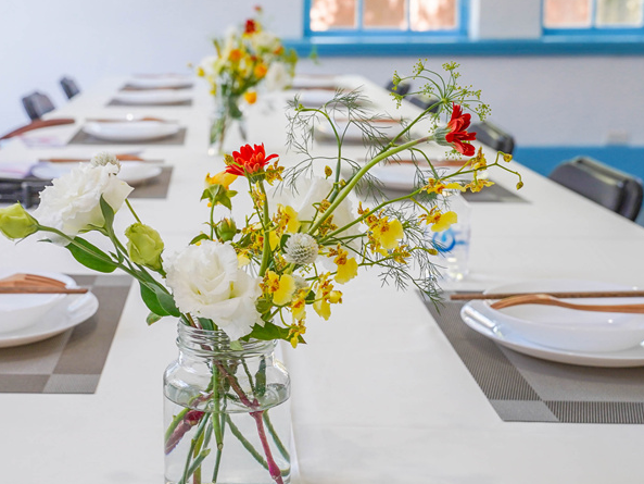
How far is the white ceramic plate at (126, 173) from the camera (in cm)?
223.0
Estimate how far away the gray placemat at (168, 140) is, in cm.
288.3
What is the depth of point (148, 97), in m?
3.865
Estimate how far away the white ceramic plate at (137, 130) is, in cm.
288.3
